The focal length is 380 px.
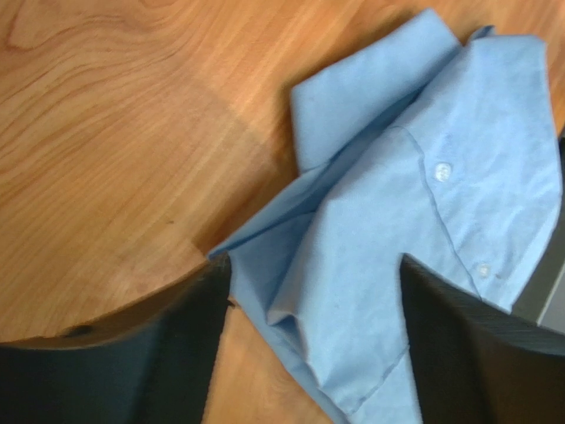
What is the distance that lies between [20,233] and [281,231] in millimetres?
115

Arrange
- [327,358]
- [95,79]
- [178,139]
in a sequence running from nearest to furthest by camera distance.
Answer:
[95,79] < [178,139] < [327,358]

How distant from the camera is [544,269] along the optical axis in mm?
415

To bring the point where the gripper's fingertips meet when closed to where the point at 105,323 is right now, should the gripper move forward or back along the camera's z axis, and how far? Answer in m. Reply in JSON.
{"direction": "back", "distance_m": 0.065}

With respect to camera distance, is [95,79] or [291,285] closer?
[95,79]

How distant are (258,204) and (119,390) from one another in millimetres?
150

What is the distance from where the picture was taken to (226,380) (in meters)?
0.22

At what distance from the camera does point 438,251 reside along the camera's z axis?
23.4cm

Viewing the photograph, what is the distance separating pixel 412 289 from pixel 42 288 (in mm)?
150

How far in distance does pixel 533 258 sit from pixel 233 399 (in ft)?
0.81

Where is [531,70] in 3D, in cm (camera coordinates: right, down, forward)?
(17.6, -10.0, 25.4)

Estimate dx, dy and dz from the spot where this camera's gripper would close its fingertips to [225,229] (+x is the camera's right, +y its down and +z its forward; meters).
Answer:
(-0.042, -0.011, 0.057)

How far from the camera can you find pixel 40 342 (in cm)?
6.7

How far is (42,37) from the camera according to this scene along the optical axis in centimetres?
15.3

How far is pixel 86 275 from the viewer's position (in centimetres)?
17.5

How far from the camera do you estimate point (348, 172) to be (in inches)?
8.14

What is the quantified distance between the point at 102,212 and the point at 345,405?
0.533 feet

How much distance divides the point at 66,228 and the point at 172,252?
0.05 meters

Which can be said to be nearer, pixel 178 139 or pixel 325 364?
pixel 178 139

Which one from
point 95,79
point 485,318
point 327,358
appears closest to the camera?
point 485,318

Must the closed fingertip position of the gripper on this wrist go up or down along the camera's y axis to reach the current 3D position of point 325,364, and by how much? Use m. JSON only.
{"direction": "down", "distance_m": 0.062}

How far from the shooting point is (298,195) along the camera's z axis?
0.21 m

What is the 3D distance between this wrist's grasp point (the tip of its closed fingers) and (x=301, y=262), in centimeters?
4.6

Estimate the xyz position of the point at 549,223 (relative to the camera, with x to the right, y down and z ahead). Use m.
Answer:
(0.214, 0.009, 0.287)

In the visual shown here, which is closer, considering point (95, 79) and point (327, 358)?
point (95, 79)

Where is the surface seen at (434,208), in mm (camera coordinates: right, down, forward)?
(93, -2, 227)

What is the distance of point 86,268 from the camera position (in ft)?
0.57
